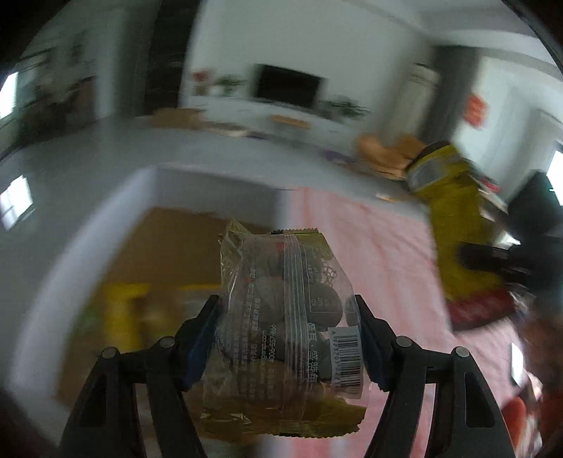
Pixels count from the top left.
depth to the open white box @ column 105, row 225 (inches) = 10.9
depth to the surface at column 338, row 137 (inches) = 99.2
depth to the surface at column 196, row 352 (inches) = 2.8
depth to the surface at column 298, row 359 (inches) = 3.1
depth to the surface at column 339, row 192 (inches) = 74.8
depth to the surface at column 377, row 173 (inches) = 72.2
